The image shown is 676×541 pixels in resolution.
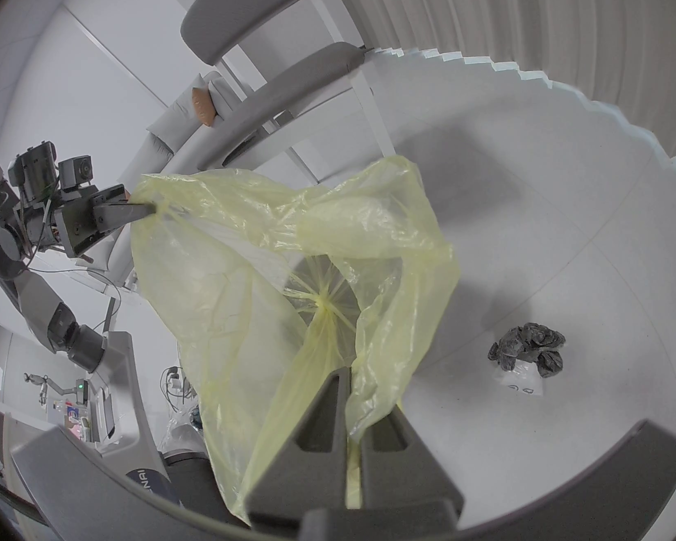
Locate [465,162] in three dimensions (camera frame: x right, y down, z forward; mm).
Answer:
(397, -334, 548)

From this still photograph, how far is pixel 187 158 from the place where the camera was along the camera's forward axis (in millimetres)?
1367

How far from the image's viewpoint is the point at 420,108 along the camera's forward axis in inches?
30.53

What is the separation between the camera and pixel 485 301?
0.398m

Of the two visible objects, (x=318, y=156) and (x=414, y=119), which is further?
(x=318, y=156)

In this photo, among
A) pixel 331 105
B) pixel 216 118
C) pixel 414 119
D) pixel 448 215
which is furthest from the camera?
pixel 216 118

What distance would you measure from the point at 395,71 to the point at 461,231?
144.0 cm

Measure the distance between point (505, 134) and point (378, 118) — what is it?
56.2cm

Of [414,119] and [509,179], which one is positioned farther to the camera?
[414,119]

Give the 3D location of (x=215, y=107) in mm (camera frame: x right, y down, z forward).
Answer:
(-905, -1155, 1167)

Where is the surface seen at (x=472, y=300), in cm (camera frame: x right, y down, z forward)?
(29.4, 6.9, 41.4)

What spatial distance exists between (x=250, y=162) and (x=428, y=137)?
2.142 feet

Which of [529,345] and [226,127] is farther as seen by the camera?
[226,127]

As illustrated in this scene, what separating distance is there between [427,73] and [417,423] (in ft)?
5.335

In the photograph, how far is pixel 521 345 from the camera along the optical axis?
0.257 metres

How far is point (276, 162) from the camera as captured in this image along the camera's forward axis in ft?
3.922

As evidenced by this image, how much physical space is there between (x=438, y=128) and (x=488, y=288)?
642 mm

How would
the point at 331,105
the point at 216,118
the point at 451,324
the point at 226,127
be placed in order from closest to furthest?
the point at 331,105, the point at 226,127, the point at 451,324, the point at 216,118

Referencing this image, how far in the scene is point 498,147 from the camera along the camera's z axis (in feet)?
1.658

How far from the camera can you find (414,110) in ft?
2.577

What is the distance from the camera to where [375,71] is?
125.0cm

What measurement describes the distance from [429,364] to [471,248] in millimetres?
288

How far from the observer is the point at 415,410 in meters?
0.387
